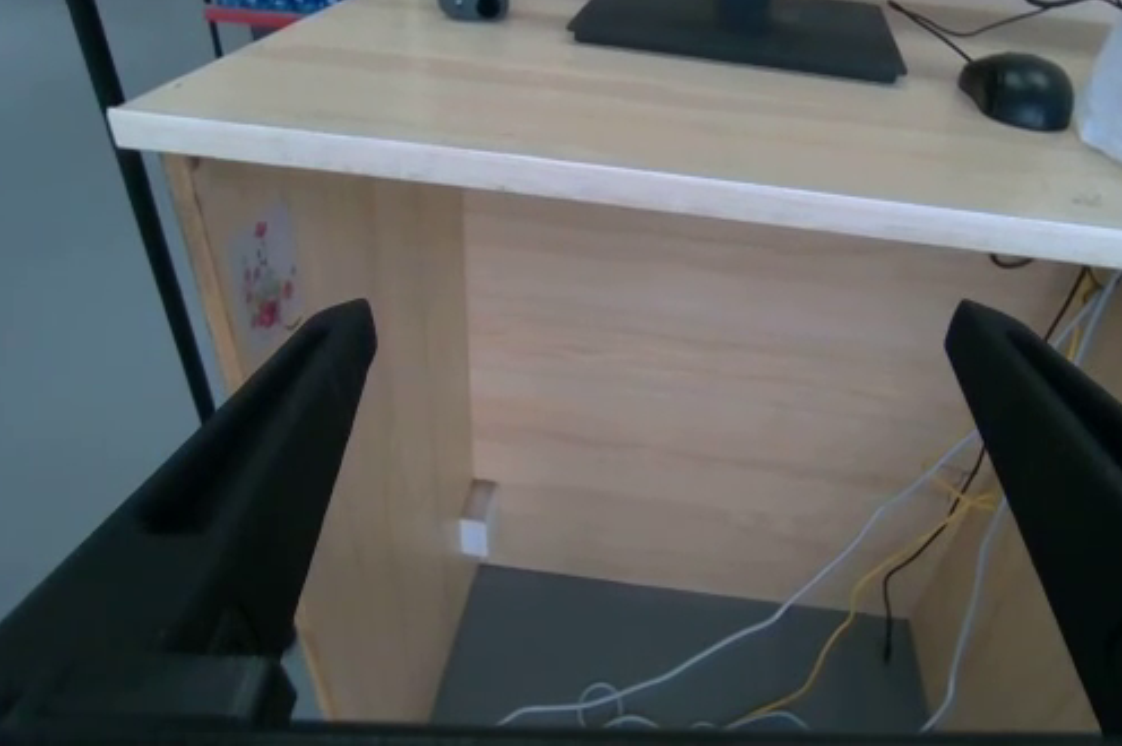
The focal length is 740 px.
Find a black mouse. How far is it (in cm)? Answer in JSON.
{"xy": [1016, 82], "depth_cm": 43.9}
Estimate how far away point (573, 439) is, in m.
1.07
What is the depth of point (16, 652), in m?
0.07
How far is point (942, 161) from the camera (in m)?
0.37
